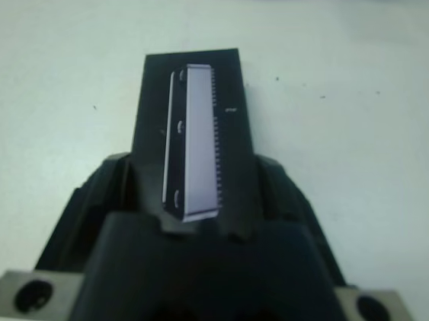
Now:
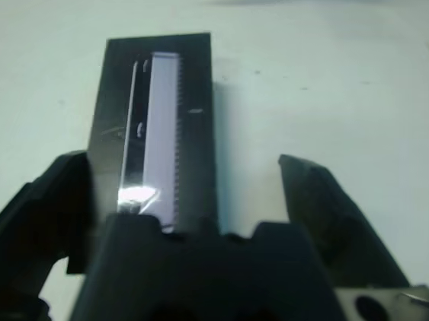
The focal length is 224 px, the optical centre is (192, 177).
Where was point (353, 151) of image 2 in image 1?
[347, 155]
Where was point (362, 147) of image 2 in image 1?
[355, 150]
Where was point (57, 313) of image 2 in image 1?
hidden
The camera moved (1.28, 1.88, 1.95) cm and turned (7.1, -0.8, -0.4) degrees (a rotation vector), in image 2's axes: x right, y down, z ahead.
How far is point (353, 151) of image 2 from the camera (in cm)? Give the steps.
Same point in image 1: (347, 155)
Lens distortion: small
Without the rotation = (347, 155) rotated by (-7.1, 0.8, 0.4) degrees = (351, 184)
Shift in y = 184 - 151 = 33 px
Pixels from centre = 184 - 177 = 7 px
Depth = (focal length * move down - pixels from centre * move ahead) / shift = (224 * 1.88 - 7 * 1.95) / 33 = (421.12 - 13.65) / 33 = 407.47 / 33 = 12.3 cm
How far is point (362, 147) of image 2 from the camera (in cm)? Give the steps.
Same point in image 1: (355, 150)
Lens distortion: small
Without the rotation = (355, 150) rotated by (-7.1, 0.8, 0.4) degrees = (359, 179)
Shift in y = 179 - 147 = 32 px
Pixels from centre = 179 - 177 = 2 px
Depth = (focal length * move down - pixels from centre * move ahead) / shift = (224 * 1.88 - 2 * 1.95) / 32 = (421.12 - 3.9) / 32 = 417.22 / 32 = 13.0 cm
